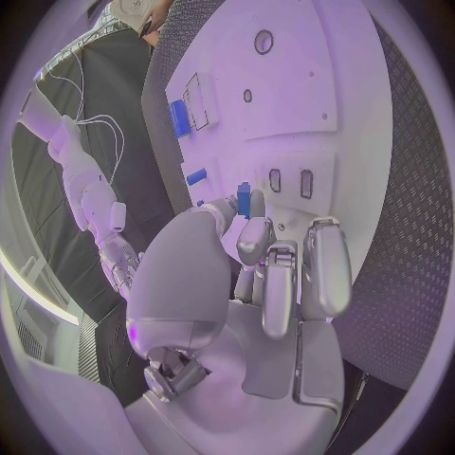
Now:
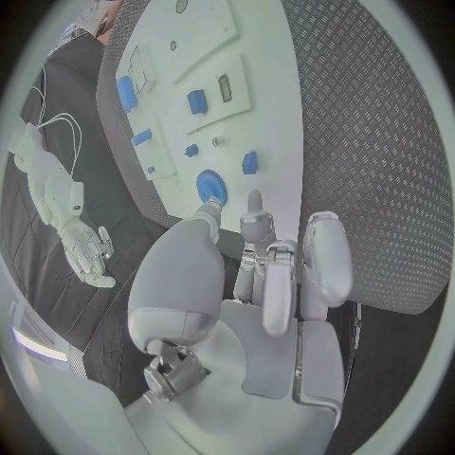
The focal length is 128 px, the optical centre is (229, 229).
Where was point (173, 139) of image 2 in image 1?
[232, 191]
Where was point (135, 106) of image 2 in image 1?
[188, 136]
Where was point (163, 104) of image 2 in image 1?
[225, 153]
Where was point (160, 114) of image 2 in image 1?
[220, 160]
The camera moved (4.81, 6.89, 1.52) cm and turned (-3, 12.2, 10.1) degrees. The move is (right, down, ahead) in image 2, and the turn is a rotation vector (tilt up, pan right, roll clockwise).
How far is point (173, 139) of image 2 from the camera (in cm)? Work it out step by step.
In image 1: (232, 191)
Lens distortion: too large to triangulate
Estimated depth ~ 19.5 cm
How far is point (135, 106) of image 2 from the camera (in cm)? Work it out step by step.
In image 1: (188, 136)
Lens distortion: too large to triangulate
Estimated depth ~ 18.6 cm
